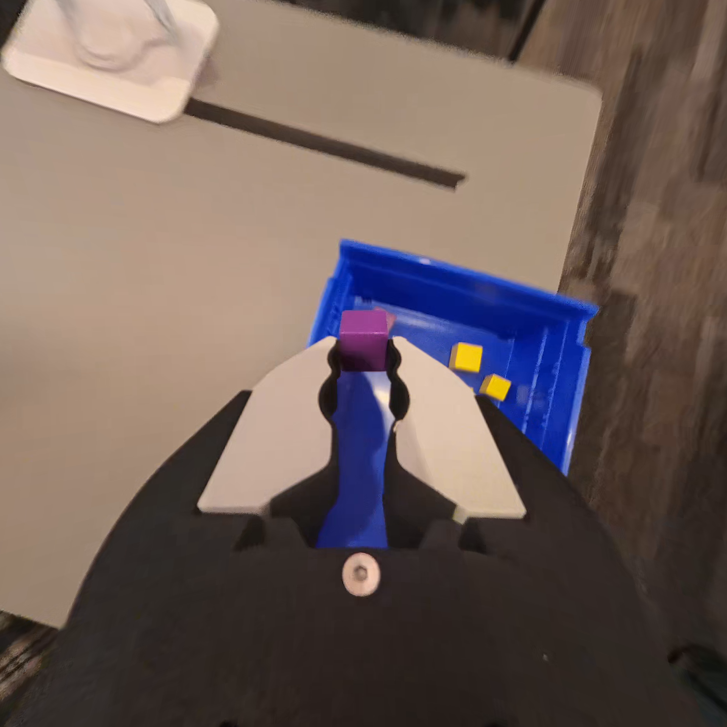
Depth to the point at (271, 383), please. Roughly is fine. 4 in.
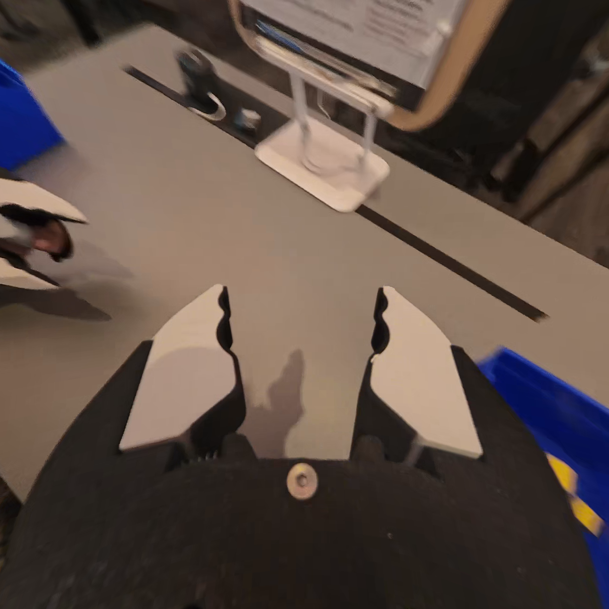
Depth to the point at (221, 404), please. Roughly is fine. 3 in.
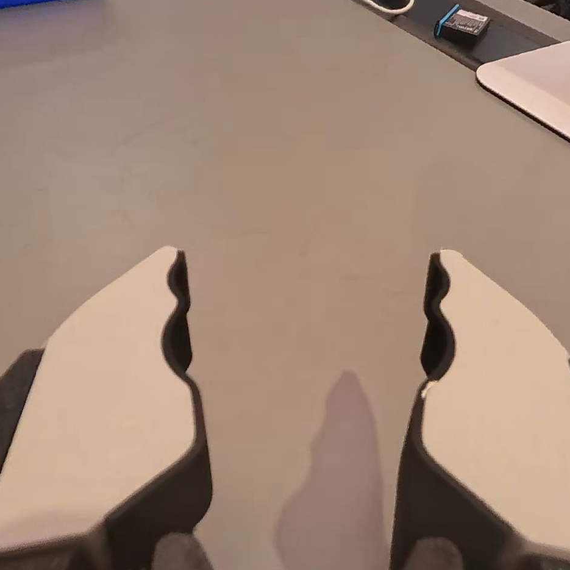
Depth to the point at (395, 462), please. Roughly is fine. 7 in.
